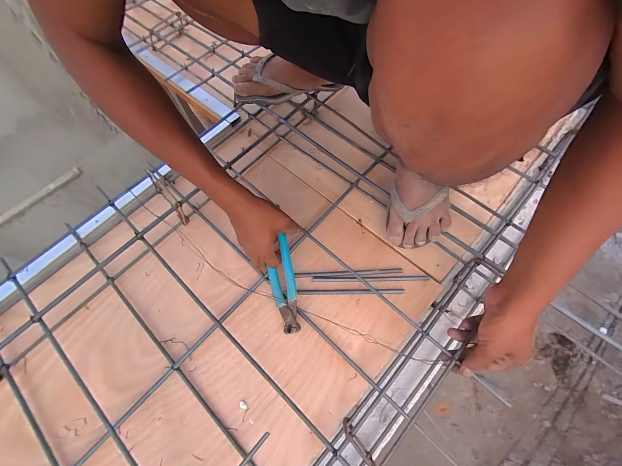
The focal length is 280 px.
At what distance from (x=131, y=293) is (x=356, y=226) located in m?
0.438

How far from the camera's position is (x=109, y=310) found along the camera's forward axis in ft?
1.699

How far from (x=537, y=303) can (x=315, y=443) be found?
0.350 metres

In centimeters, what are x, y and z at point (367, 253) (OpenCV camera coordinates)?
(10.7, 3.9, 52.8)

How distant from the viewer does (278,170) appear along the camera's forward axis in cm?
62.5

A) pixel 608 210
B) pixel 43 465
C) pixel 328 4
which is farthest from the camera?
pixel 43 465

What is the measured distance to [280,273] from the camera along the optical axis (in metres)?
0.490

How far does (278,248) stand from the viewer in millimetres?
488

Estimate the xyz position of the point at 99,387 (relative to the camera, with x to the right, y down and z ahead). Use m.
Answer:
(-0.339, 0.248, 0.451)

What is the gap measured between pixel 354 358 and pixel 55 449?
471 millimetres

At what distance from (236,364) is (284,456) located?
0.477 ft

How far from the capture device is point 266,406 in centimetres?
43.6

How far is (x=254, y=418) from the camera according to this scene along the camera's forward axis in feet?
1.418

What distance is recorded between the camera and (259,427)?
42.7cm

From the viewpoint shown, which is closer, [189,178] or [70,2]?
[70,2]

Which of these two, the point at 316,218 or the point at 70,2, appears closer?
the point at 70,2

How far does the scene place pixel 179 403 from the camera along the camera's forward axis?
446mm

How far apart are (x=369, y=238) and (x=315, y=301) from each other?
16.0 cm

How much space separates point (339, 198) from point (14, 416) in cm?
68.1

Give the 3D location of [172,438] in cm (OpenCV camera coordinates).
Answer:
(-21.1, 31.4, 42.9)

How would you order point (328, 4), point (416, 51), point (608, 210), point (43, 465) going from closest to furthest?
1. point (416, 51)
2. point (328, 4)
3. point (608, 210)
4. point (43, 465)

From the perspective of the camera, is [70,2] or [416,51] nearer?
[416,51]

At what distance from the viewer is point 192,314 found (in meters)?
0.494
